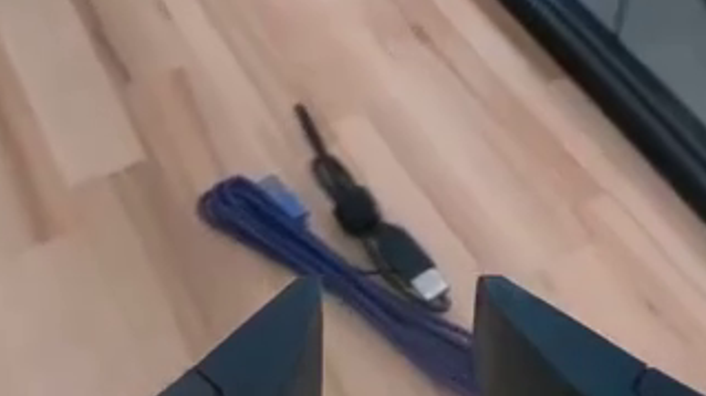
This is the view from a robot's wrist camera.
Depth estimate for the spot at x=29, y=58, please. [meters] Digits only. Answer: 0.386
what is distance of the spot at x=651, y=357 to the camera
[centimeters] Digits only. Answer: 34.5
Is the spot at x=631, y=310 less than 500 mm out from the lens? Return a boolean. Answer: true
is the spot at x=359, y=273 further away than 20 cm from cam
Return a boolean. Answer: true
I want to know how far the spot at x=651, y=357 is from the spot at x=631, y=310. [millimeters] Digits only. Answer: 24
